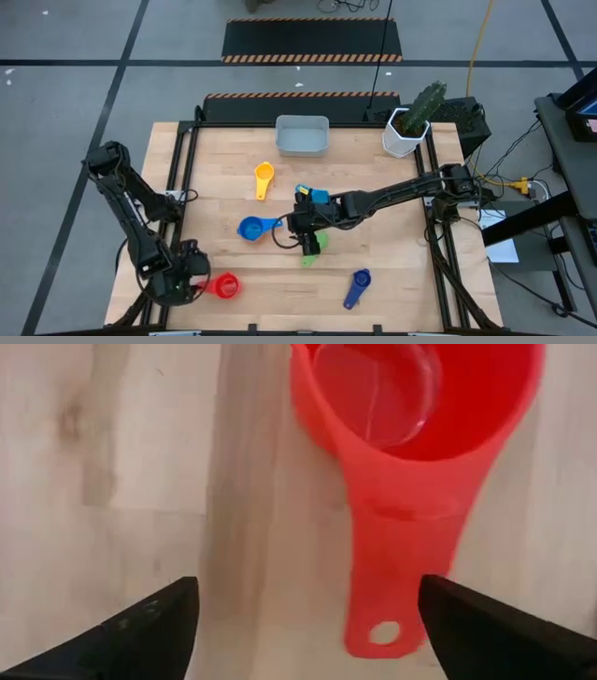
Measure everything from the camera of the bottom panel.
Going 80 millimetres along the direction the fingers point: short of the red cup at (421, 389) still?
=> No
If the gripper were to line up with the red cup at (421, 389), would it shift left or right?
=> Right
